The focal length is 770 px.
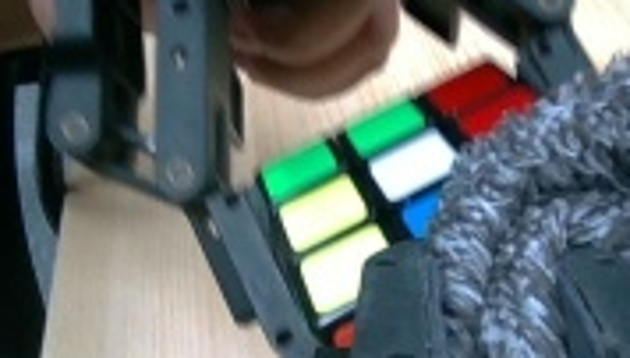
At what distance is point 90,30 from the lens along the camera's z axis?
0.513 feet

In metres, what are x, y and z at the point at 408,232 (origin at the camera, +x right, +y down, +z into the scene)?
(0.016, 0.009, 0.131)

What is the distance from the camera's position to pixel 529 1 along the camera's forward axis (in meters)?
0.146

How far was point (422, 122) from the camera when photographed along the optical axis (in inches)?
5.81

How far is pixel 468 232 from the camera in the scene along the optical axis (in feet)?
0.314

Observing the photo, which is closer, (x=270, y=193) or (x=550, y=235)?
(x=550, y=235)

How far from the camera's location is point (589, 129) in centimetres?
9.8

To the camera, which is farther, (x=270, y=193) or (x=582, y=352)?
(x=270, y=193)

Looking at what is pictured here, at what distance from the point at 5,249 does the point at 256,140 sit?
0.644ft

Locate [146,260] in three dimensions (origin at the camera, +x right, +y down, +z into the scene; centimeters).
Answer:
(-6.3, 3.2, 30.4)

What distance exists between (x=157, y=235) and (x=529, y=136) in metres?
0.232

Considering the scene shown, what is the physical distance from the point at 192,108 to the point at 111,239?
0.180m

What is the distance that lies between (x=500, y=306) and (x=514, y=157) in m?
0.024

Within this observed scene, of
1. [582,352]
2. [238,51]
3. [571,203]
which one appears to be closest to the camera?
[582,352]

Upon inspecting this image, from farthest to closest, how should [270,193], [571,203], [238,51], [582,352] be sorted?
[238,51]
[270,193]
[571,203]
[582,352]

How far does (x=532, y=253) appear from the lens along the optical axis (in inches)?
3.57

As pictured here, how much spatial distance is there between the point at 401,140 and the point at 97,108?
0.191 ft

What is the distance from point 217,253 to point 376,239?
0.033 metres

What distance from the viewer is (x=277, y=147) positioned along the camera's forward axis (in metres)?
0.350

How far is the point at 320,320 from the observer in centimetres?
12.9

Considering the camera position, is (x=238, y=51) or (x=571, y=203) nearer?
(x=571, y=203)

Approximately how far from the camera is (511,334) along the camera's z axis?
0.083 metres

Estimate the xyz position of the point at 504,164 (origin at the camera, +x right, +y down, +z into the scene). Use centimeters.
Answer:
(2.6, -0.2, 10.2)
